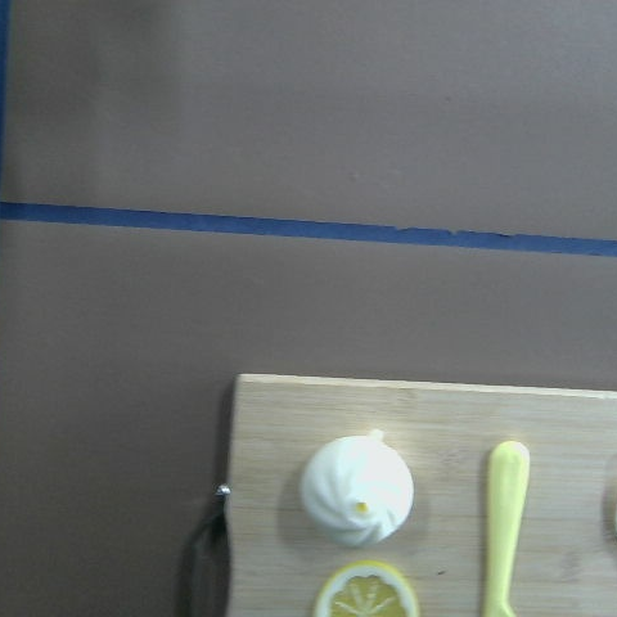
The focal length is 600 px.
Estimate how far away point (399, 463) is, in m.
0.293
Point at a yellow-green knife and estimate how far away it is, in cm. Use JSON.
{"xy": [508, 481], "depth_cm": 29.8}
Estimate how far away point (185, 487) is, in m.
0.299
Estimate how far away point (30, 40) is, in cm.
30.6
